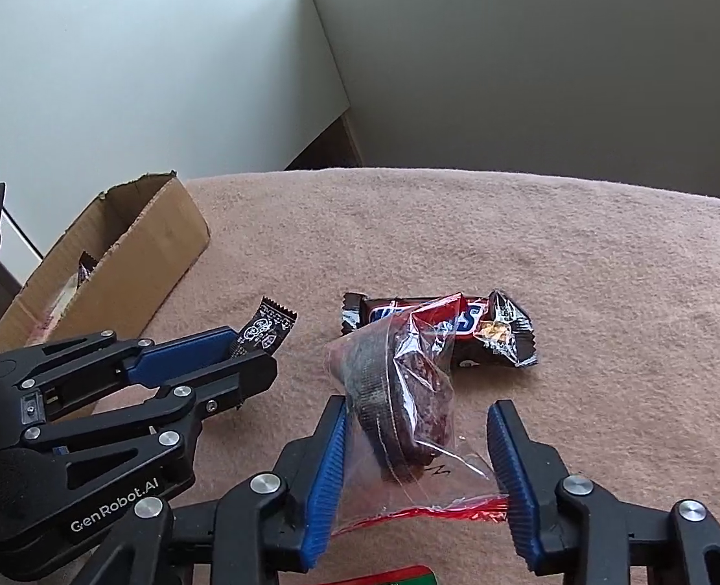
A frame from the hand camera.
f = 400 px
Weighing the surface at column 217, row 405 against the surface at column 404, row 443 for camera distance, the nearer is the surface at column 404, row 443.
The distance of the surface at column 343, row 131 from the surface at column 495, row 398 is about seventy-seven centimetres.
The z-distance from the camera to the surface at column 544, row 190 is twenty-two centimetres.
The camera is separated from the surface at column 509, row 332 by sixteen centimetres.
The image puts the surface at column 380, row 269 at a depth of twenty-two centimetres.
